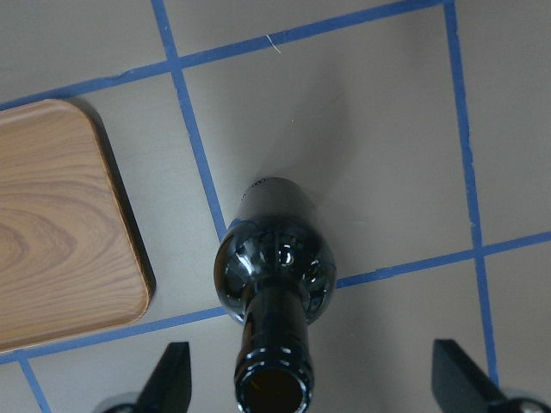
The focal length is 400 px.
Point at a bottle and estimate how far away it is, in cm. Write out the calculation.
Pixel: (274, 266)
Endpoints: (218, 295), (330, 295)
Size in pixels = 330 - 218 = 112 px
Physical size ≈ 6.3 cm
Distance from the camera = focal length · physical size / size in pixels = 400 · 6.3 / 112 = 22.5 cm
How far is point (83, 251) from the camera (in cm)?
38.4
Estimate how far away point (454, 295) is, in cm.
40.4
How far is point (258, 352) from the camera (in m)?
0.144
